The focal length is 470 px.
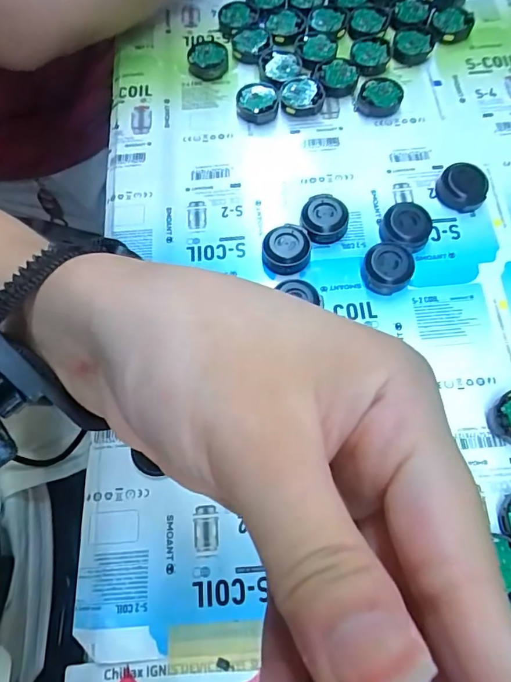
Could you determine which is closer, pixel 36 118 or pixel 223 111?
pixel 223 111

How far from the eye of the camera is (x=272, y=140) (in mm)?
330

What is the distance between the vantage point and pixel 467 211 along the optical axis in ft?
0.972

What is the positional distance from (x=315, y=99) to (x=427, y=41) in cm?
10.0

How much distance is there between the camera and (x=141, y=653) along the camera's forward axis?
215 millimetres

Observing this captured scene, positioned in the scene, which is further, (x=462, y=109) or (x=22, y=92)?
(x=22, y=92)

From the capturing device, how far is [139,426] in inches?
3.74

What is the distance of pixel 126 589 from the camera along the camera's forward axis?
22.7 cm

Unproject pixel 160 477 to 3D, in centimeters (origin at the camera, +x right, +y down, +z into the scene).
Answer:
(-5.0, 7.2, 24.7)

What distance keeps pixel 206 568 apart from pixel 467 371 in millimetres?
173

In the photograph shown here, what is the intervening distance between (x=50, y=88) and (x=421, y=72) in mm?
367

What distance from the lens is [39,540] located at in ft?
0.859

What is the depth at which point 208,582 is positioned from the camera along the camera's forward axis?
8.92 inches

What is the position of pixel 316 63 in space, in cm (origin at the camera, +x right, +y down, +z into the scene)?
(4.5, -20.2, 34.0)

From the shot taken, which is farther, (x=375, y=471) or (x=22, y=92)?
(x=22, y=92)

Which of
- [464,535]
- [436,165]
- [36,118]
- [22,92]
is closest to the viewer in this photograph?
[464,535]

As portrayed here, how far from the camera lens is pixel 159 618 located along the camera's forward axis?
222 mm

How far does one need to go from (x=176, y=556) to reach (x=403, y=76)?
13.88 inches

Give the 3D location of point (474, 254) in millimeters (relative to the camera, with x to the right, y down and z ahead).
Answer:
(135, -53, 288)

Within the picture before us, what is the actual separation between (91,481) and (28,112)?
42.7cm

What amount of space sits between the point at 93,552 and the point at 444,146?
0.328m

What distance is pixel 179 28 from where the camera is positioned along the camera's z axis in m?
0.375

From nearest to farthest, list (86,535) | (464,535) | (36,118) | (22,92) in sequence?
(464,535)
(86,535)
(22,92)
(36,118)
